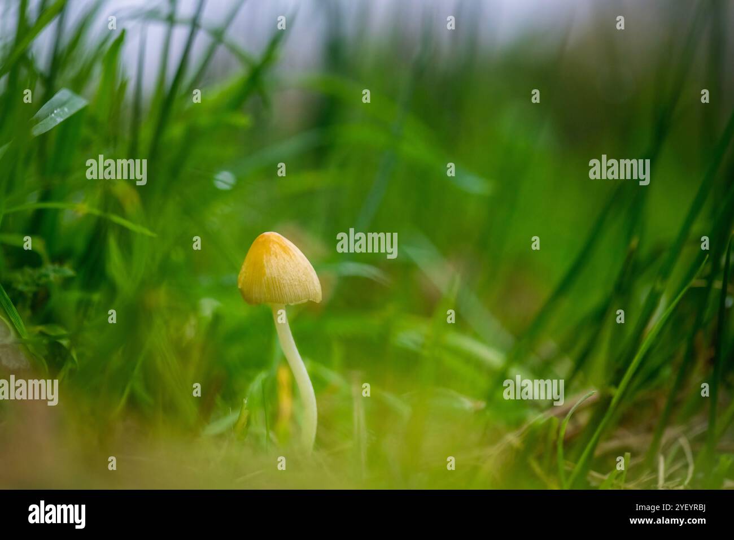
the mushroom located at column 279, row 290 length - 5 centimeters
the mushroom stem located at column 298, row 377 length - 4 centimeters
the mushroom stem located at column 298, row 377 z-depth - 21 centimeters
